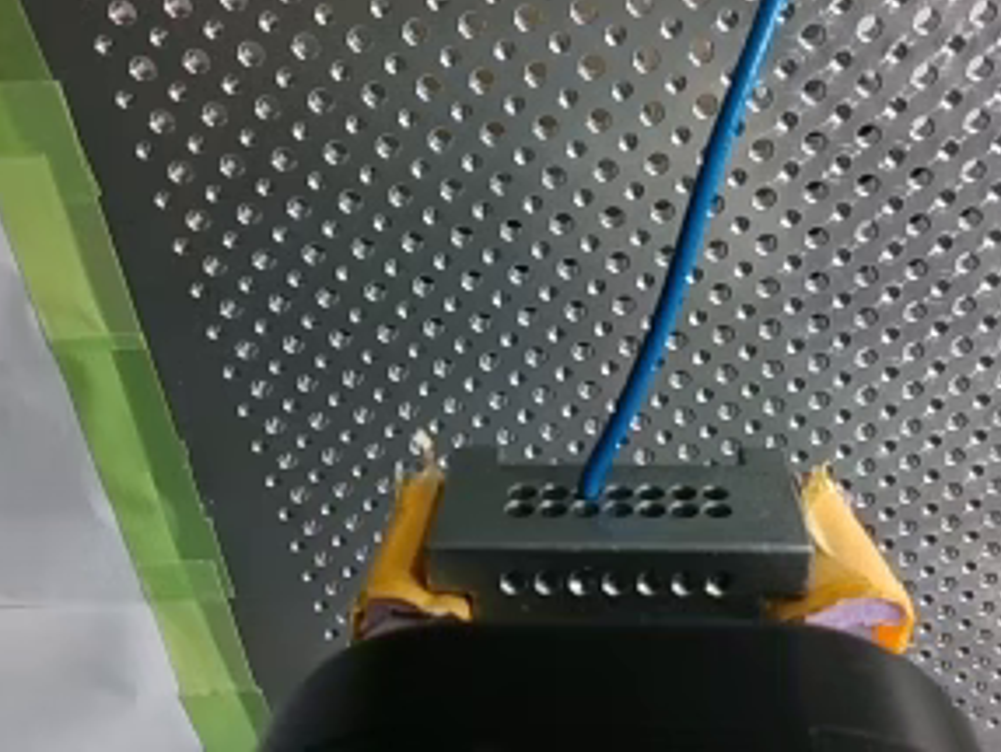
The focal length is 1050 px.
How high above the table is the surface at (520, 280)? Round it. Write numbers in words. Zero centimetres
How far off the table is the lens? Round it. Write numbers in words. Thirty-eight centimetres
